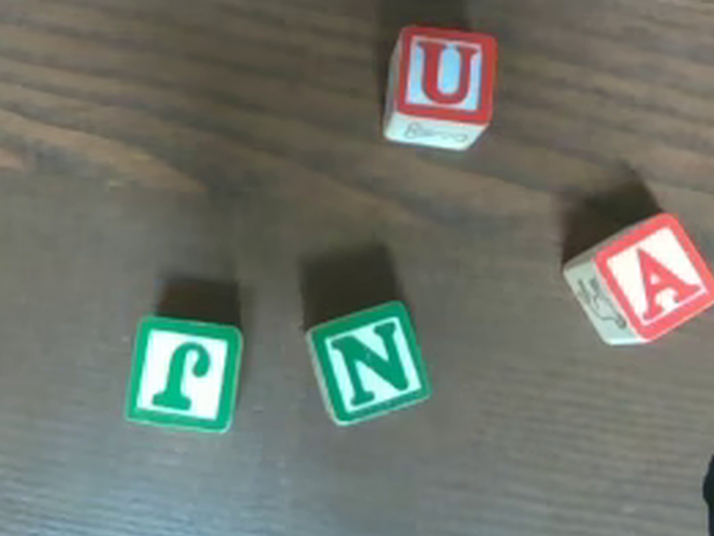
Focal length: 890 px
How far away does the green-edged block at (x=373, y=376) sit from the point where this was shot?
About 10.1 in
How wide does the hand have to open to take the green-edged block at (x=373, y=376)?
About 1.2 in
